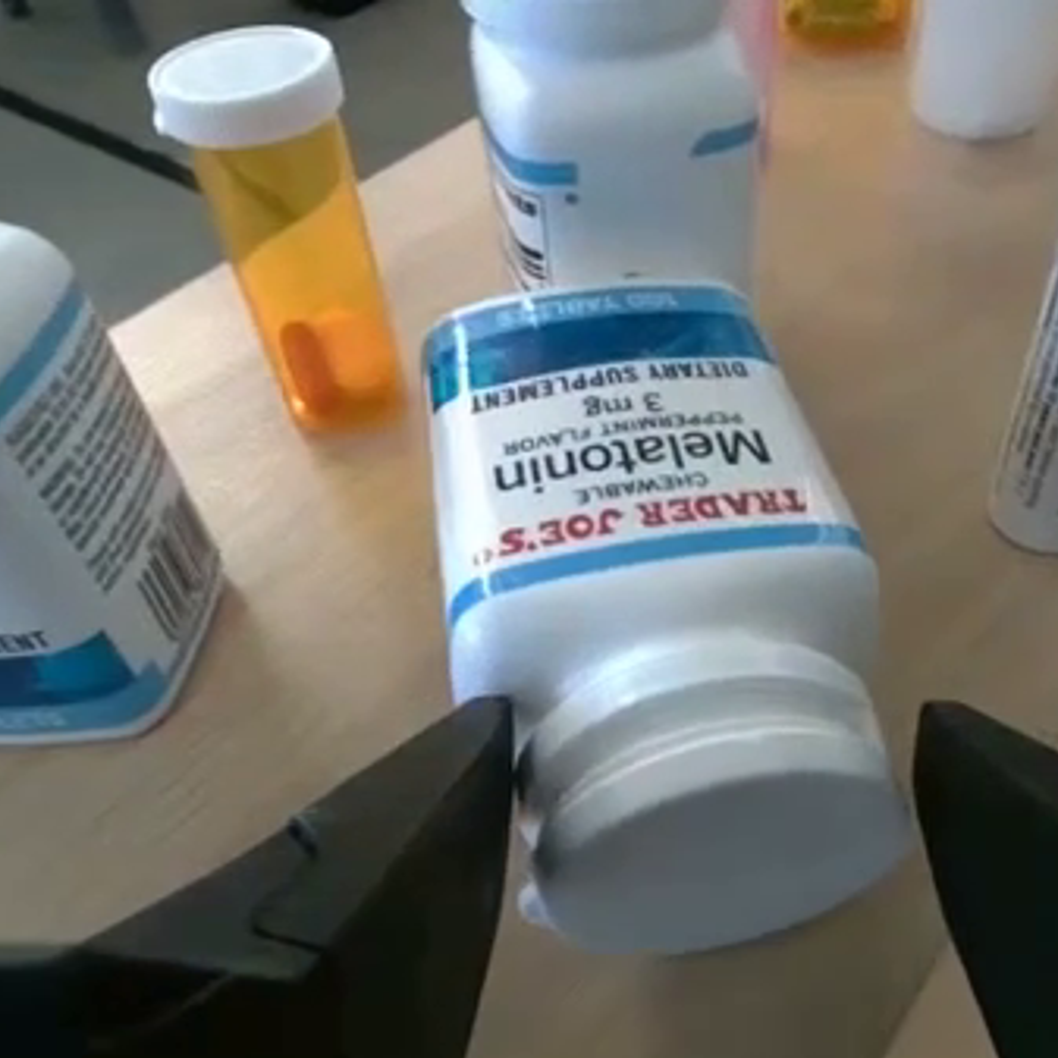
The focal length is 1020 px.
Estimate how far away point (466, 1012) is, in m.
0.087
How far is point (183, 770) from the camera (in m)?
0.132
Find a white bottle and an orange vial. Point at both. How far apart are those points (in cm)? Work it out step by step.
White bottle: pixel (651, 547), depth ≈ 10.6 cm
Orange vial: pixel (246, 83), depth ≈ 13.4 cm
Difference across the image ≈ 8.2 cm
Depth difference = 13.4 - 10.6 = 2.8 cm
Straight-line distance = √(difference across the image² + depth difference²) = √(8.2² + 2.8²) = 8.7 cm
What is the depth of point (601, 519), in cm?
10.8
